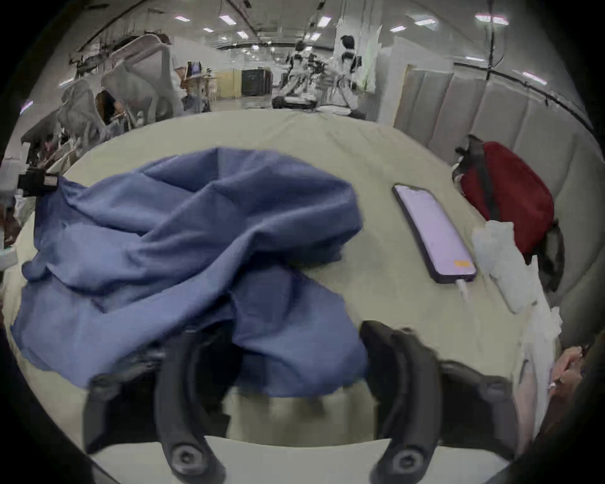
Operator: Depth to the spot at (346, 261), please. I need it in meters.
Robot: Roughly 0.142 m.
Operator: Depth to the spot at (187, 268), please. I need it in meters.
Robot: Roughly 0.092 m.
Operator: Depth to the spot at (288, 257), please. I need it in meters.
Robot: Roughly 0.121 m.
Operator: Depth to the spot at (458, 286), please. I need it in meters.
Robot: Roughly 0.132 m.
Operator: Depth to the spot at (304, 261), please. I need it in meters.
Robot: Roughly 0.133 m.
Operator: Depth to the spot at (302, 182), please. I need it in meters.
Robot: Roughly 0.106 m.
